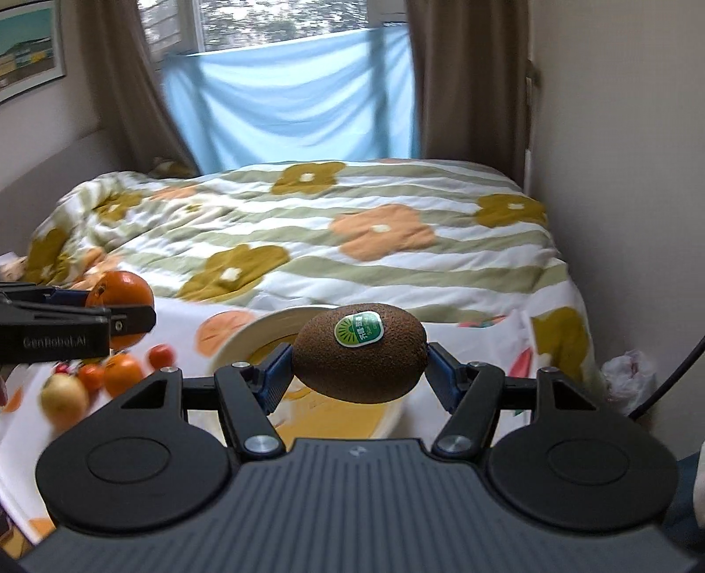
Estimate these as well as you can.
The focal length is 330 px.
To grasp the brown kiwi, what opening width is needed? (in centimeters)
Approximately 5 centimetres.
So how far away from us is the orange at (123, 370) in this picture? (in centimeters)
The camera is 29 centimetres from the orange at (123, 370).
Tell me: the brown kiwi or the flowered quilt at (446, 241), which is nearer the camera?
That's the brown kiwi.
